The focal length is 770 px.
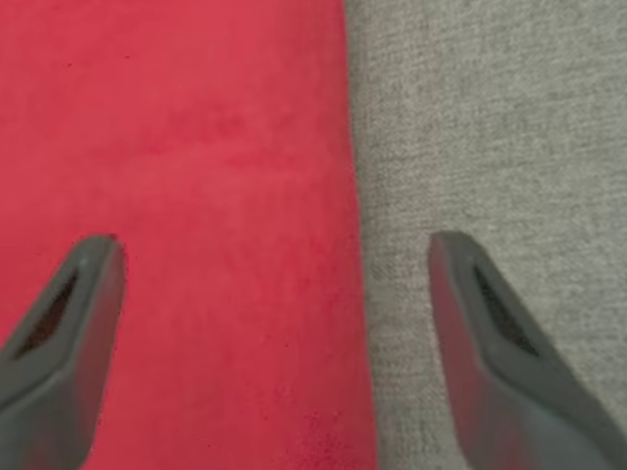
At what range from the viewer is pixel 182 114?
0.157 m

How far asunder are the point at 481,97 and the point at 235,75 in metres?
0.051

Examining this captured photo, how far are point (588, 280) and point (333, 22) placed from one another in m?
0.076

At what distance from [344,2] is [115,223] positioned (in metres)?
0.080

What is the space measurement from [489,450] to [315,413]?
0.048m

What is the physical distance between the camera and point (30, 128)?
0.169m

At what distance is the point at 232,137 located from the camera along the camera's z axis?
5.97 inches

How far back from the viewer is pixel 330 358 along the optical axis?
13.5 cm

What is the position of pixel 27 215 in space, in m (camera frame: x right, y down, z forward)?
(-0.060, -0.004, 0.158)

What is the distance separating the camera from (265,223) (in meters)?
0.143

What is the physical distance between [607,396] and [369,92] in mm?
79

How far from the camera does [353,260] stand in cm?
14.7

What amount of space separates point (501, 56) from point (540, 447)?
0.106m

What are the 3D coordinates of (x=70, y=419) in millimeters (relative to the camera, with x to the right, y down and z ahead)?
(-27, 20, 84)

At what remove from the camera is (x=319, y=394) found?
133mm

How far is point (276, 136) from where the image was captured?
5.91 inches

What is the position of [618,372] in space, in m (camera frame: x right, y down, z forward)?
(0.052, 0.023, 0.137)

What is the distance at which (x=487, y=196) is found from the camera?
155 mm
